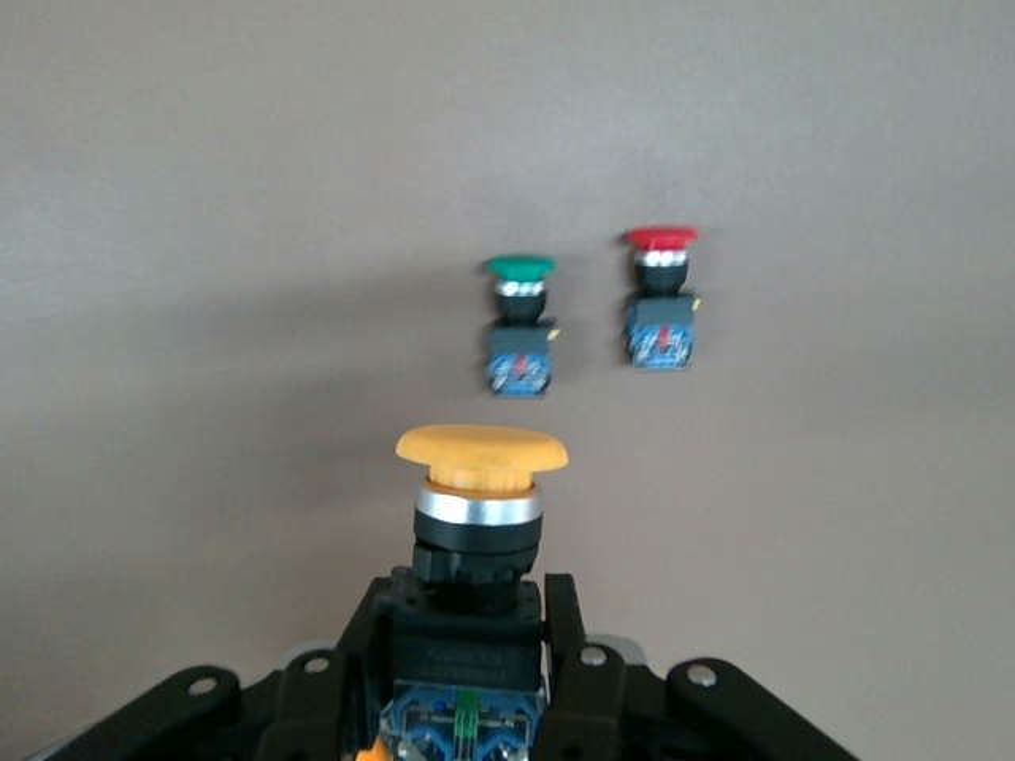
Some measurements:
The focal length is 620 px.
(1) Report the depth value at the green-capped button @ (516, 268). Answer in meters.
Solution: 0.336m.
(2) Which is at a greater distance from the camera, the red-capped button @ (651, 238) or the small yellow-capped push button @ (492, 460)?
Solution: The red-capped button.
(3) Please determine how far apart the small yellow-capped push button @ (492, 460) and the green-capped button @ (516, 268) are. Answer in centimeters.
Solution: 21.7cm.
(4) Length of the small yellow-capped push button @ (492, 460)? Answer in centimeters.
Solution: 3.9cm.
